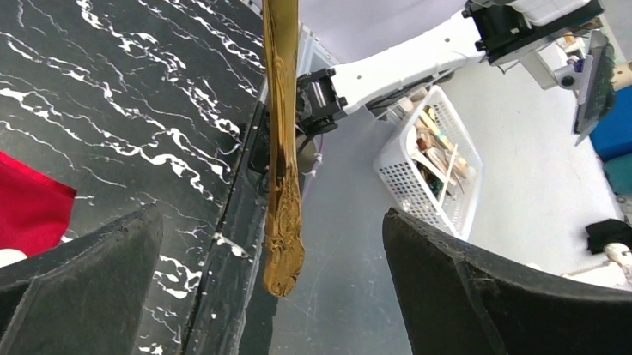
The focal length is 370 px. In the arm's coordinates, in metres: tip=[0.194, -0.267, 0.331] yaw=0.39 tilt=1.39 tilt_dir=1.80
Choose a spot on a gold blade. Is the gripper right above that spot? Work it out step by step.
Gold blade: at (284, 245)
Spot straight below the gripper: (270, 209)
Gap right in the picture ≈ 0.006 m
Gap up in the picture ≈ -0.013 m
Picture right, in the arm's axes = (cos(yaw), sin(yaw)) = (cos(0.39), sin(0.39)) = (0.925, 0.380)
Picture up, in the arm's axes = (-sin(yaw), cos(yaw)) = (-0.380, 0.925)
Move = gap right × picture right + gap up × picture up = 0.006 × (0.925, 0.380) + (-0.013) × (-0.380, 0.925) = (0.010, -0.010) m
New position = tip + move = (0.194, -0.267) + (0.010, -0.010) = (0.204, -0.277) m
Length of the move = √(0.010² + (-0.010)²) = 0.014 m
Lined up (within 0.02 m)? 0.014 < 0.02, so yes
